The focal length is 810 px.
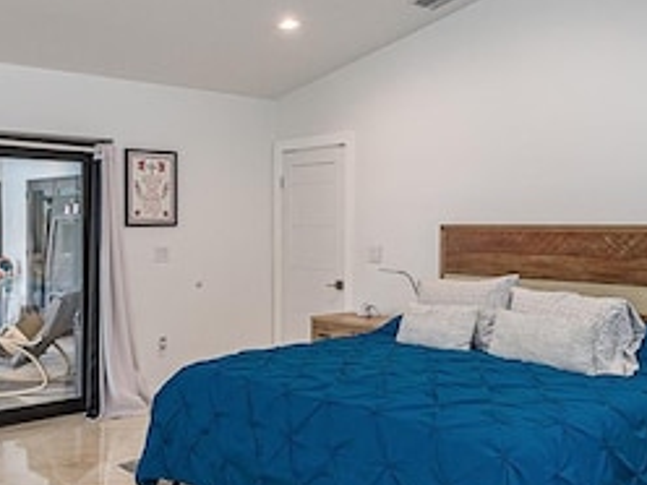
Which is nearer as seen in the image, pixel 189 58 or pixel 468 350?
pixel 468 350

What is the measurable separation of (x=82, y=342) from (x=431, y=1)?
3.43 m

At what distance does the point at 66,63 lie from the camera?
547cm

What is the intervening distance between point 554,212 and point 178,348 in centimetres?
308

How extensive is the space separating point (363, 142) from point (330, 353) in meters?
2.37

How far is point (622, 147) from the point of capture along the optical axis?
4.46m

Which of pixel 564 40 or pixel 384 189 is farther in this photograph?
pixel 384 189

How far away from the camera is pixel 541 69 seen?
15.8ft

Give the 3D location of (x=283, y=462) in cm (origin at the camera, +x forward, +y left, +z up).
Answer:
(305, 15, -83)

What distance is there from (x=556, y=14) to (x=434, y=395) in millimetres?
2708

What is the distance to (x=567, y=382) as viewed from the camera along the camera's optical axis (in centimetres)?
326

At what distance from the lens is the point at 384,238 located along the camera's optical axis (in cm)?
579

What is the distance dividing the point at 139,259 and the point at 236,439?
3.00 metres

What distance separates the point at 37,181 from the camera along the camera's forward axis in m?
5.71

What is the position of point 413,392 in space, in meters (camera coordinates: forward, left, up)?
(3.08, -0.35, -0.57)

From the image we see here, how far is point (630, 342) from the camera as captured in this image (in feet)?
12.0

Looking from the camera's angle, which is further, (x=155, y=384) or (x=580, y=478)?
(x=155, y=384)

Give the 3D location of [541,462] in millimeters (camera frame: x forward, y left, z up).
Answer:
(2440, -669, -674)

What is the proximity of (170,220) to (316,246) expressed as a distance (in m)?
1.14

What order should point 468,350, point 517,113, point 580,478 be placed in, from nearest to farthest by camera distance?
1. point 580,478
2. point 468,350
3. point 517,113

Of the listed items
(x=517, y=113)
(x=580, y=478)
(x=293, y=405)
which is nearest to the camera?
(x=580, y=478)

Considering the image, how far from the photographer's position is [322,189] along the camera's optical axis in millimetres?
6322

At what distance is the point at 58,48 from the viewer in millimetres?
5161
